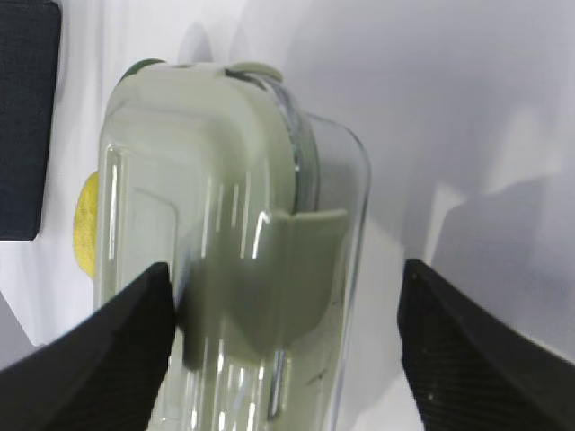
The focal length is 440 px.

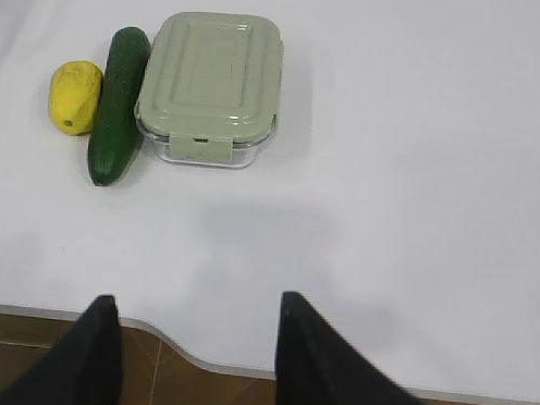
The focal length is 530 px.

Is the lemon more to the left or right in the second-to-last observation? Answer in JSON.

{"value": "left"}

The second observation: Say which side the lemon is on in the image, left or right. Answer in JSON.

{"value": "left"}

